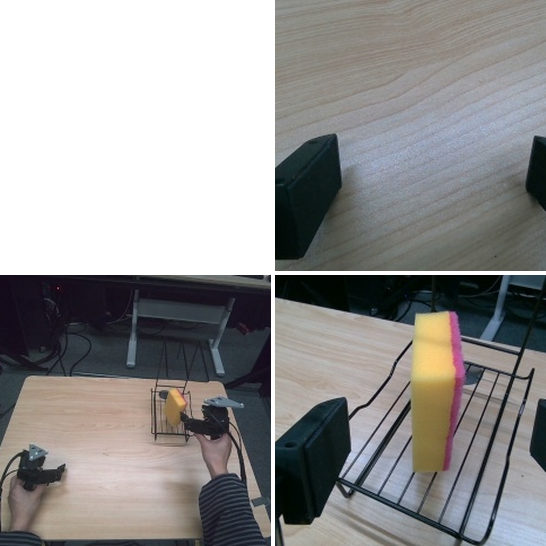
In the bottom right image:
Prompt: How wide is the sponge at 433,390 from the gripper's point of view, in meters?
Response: 0.029 m

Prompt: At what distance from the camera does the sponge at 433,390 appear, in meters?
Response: 0.145 m

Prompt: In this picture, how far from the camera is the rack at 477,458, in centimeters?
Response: 26.4 cm

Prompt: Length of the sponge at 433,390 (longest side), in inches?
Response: 4.8 in

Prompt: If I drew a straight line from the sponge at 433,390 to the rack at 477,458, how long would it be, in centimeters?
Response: 14.4 cm

